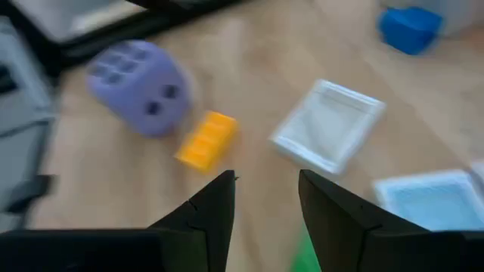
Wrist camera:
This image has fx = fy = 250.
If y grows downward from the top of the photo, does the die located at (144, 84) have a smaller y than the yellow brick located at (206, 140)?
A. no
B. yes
B
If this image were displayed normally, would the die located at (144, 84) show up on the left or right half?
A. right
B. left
B
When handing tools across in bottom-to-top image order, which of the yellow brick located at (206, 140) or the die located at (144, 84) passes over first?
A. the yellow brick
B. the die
A
